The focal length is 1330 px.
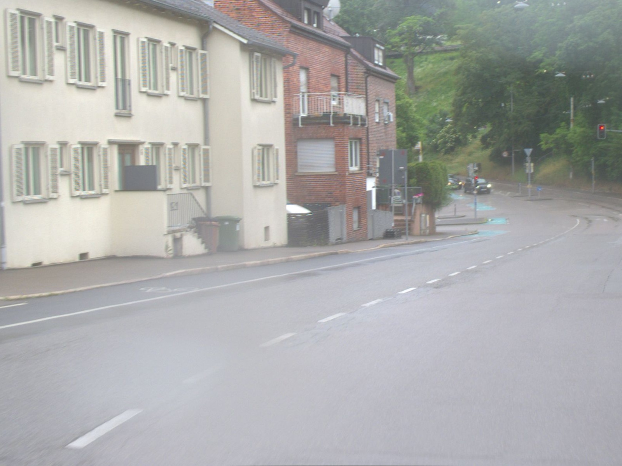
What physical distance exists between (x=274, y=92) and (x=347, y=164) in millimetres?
8928

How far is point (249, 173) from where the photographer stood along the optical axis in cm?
4057

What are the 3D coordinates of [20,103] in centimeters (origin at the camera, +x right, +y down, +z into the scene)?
(-618, -275, 2843)

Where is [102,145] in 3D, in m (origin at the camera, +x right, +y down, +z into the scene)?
(-5.13, -2.15, 32.81)

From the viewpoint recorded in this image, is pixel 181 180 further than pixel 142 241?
Yes

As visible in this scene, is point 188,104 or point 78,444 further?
point 188,104

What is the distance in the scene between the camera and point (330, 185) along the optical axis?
168 ft

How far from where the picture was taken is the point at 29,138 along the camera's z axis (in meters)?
28.9

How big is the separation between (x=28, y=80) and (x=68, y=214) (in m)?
3.39

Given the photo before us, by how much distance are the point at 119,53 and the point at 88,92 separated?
215 centimetres

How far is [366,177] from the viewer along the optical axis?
172ft

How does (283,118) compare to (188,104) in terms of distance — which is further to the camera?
(283,118)

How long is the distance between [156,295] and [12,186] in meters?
8.22

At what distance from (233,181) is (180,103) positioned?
12.7 feet

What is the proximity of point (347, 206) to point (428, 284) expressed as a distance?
25.8 m

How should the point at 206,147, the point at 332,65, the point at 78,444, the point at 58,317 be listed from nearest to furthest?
1. the point at 78,444
2. the point at 58,317
3. the point at 206,147
4. the point at 332,65

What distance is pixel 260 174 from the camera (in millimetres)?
40980

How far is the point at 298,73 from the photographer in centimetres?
5096

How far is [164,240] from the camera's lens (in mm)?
33521

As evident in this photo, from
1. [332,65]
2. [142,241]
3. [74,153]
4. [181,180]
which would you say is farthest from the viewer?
[332,65]

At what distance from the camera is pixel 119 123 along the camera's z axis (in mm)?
33476

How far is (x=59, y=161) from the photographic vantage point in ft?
98.8

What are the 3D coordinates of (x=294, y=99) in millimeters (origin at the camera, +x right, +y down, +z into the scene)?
(-539, -4471, 44883)
